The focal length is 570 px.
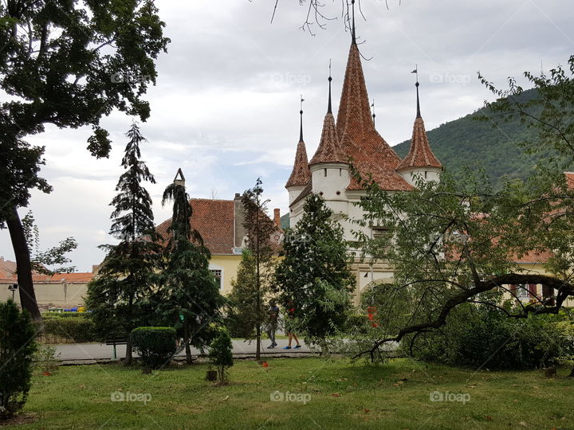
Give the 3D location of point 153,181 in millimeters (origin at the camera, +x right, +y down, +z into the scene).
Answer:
(-4228, -1072, 17915)

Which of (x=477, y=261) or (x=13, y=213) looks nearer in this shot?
(x=477, y=261)

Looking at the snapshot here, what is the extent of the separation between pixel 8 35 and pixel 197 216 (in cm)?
2782

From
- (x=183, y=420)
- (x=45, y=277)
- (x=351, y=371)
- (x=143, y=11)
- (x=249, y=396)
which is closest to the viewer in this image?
(x=183, y=420)

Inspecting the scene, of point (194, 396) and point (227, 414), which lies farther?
point (194, 396)

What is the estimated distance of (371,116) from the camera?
42.9m

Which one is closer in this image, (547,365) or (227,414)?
(227,414)

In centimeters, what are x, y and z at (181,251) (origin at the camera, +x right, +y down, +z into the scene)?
(-330, 113, 1767)

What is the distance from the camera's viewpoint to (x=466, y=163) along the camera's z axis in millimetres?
12138

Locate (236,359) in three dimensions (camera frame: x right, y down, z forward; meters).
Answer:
(-1.63, 4.65, 18.24)

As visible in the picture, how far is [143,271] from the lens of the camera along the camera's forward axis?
17489 mm

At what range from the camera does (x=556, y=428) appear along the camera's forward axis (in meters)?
7.61

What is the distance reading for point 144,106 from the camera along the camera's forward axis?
20754 mm

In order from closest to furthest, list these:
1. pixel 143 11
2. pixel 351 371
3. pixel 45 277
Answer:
pixel 351 371 < pixel 143 11 < pixel 45 277

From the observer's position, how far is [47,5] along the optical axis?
1961 cm

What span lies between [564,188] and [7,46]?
1683 cm

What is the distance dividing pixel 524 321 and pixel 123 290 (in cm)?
1130

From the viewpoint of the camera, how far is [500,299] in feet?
43.7

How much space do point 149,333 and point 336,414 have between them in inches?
328

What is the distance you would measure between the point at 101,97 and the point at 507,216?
16.2 m

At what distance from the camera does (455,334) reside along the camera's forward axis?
13.0m

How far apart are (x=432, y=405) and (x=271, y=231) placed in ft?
33.5

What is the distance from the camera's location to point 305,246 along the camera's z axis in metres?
21.6
